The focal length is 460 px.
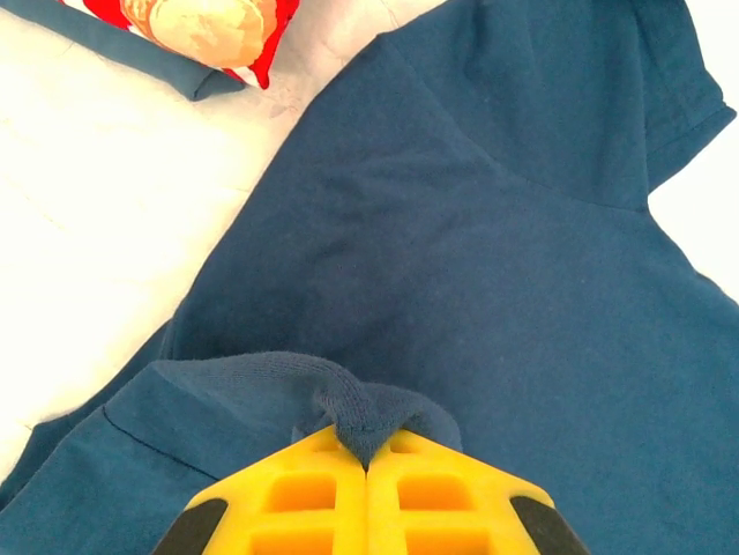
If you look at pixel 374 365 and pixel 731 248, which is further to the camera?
pixel 731 248

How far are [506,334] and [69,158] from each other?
25.4 centimetres

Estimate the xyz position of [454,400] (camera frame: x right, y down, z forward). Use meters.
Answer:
(0.052, 0.069, 0.258)

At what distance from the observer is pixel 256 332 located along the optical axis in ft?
0.77

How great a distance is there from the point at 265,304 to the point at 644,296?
0.23m

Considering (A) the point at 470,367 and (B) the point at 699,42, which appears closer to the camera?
(A) the point at 470,367

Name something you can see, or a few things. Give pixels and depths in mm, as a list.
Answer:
- navy cloth (364, 417): 83 mm

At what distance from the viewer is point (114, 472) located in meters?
0.21

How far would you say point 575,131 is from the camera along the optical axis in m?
0.27

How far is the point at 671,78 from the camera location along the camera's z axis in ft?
0.90

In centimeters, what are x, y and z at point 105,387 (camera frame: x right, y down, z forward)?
(-13.0, 5.5, 22.7)

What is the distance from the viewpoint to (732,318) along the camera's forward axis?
282mm

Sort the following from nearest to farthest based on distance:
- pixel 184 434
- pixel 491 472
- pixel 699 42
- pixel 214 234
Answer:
pixel 491 472
pixel 184 434
pixel 214 234
pixel 699 42

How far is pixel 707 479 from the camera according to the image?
27.8 centimetres

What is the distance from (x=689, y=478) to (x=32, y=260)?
394 millimetres

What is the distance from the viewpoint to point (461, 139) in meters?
0.26

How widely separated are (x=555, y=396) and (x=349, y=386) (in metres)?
0.22

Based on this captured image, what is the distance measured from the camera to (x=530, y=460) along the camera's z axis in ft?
0.86
